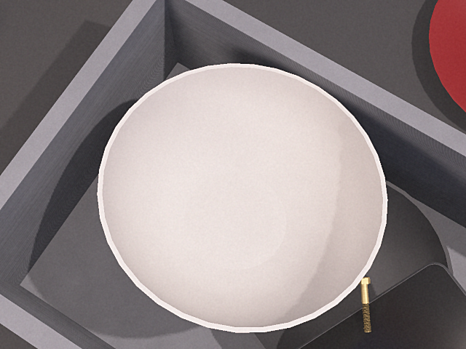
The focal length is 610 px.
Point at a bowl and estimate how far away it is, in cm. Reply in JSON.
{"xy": [242, 198], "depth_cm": 46.1}
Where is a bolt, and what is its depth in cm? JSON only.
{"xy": [365, 303], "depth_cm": 41.5}
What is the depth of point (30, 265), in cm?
49.2
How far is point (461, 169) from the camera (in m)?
0.424
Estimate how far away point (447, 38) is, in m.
0.547
